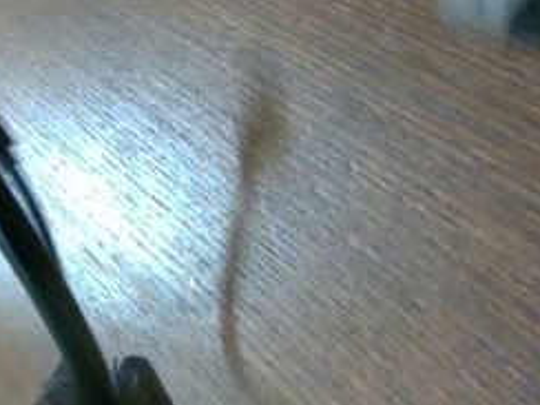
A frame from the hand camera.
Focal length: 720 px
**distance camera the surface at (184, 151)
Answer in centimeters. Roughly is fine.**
19 cm, roughly.

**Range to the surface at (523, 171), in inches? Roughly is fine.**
Estimated at 6 in.

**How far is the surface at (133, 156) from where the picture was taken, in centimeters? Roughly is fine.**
Close to 20 cm.

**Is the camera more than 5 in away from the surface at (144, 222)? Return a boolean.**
True

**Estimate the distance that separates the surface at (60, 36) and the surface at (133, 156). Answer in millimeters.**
Looks like 56 mm.

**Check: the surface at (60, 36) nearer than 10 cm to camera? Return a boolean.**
False

